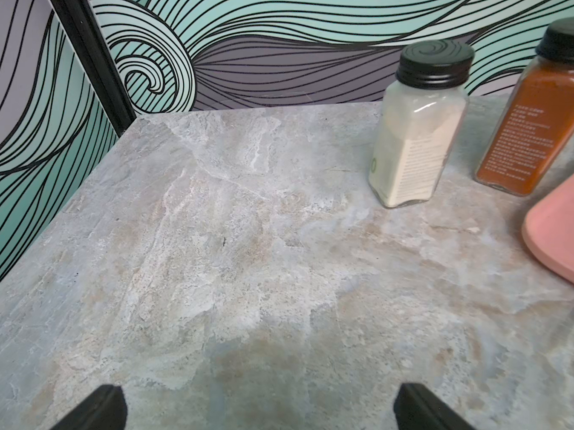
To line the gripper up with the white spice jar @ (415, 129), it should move eleven centimetres to the right and six centimetres up.
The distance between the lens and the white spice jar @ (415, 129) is nineteen centimetres.
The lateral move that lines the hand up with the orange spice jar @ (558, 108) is twenty centimetres to the right.
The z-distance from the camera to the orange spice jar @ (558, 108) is nineteen centimetres.
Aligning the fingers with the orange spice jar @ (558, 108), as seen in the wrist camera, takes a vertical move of seven centimetres up.
